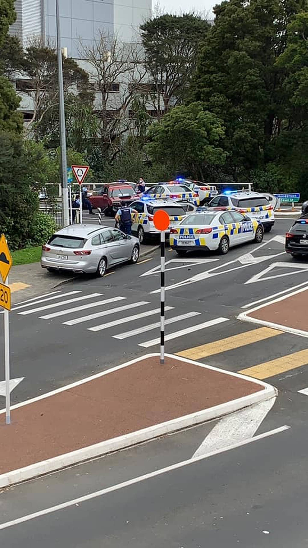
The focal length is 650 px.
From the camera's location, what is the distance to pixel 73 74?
5353cm

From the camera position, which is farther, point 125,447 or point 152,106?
point 152,106

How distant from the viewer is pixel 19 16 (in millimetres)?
61688

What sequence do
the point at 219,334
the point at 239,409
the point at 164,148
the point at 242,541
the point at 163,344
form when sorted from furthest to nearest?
1. the point at 164,148
2. the point at 219,334
3. the point at 163,344
4. the point at 239,409
5. the point at 242,541

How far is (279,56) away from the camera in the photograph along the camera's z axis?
4188cm

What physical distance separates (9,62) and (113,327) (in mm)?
41108

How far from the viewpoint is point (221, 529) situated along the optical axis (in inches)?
219

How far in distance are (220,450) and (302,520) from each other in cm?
186

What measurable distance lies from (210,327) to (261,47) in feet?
114

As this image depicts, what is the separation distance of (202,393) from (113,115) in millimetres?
50298

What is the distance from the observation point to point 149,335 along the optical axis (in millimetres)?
12727

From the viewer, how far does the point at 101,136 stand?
56344mm

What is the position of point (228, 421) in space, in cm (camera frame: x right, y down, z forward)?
(97, 190, 840)

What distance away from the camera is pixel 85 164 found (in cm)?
4694

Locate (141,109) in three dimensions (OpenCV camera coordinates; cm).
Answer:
(-102, -1388, 5484)

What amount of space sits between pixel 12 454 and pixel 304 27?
39358 millimetres

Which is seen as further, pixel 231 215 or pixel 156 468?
pixel 231 215

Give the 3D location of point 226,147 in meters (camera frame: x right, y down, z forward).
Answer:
(4.88, -8.52, 43.75)

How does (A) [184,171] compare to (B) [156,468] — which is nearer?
(B) [156,468]

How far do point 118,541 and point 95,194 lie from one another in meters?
32.6

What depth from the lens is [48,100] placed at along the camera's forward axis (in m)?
51.6

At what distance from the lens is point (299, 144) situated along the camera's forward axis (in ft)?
141

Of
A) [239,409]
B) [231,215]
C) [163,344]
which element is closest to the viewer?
[239,409]
